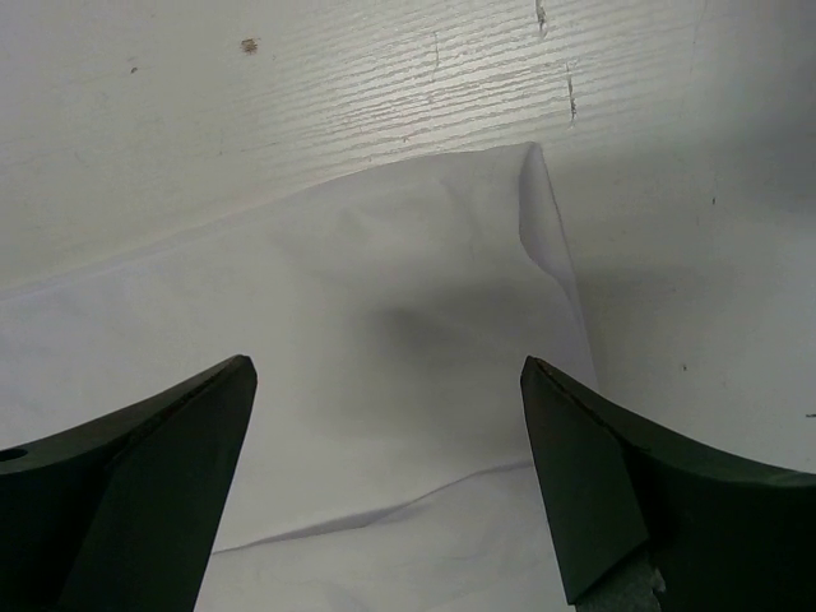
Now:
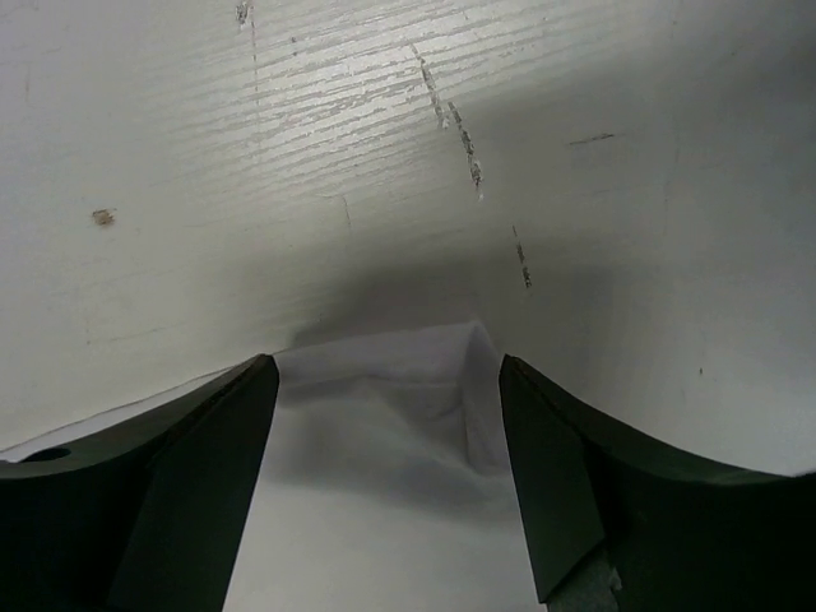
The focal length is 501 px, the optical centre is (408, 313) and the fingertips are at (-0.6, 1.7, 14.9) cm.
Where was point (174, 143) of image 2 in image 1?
out of view
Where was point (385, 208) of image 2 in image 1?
[467, 44]
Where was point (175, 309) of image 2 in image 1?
[292, 126]
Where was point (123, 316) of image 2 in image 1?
[250, 131]
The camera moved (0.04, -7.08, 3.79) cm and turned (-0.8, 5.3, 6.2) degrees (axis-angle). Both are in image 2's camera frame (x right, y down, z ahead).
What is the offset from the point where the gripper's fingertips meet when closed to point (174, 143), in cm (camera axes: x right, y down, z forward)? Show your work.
Same point in image 1: out of view, so can't triangulate
Depth by eye ≈ 13.9 cm
Right of the camera = (x - centre x) * depth / focal length = (174 - 408) * 13.9 / 501 = -6.5 cm
Down from the camera = (y - centre y) * depth / focal length = (143 - 313) * 13.9 / 501 = -4.7 cm
Offset = (right, down, depth) - fingertips = (-6.5, -4.7, 13.9) - (-0.6, 1.7, 14.9) = (-5.9, -6.4, -1.0) cm
Would the fingertips close on that exact spot? no
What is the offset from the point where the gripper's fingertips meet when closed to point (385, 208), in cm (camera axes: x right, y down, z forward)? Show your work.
Same point in image 1: (467, 44)
Lens distortion: small
With the camera's turn undone = (467, 44) rotated by (0.8, -5.3, -6.2) degrees = (391, 34)
Disparity in y = 34 - 208 = -174 px
Pixels from centre = 34 - 313 = -279 px
Depth = (focal length * move down - pixels from centre * move ahead) / disparity = (501 * (-7.08) - (-279) * 3.79) / (-174) = (-3547.08 - (-1057.41)) / (-174) = -2489.67 / (-174) = 14.3 cm
Right of the camera = (x - centre x) * depth / focal length = (385 - 408) * 14.3 / 501 = -0.7 cm
Down from the camera = (y - centre y) * depth / focal length = (208 - 313) * 14.3 / 501 = -3.0 cm
Offset = (right, down, depth) - fingertips = (-0.7, -3.0, 14.3) - (-0.6, 1.7, 14.9) = (-0.1, -4.7, -0.6) cm
Would the fingertips close on that exact spot? no
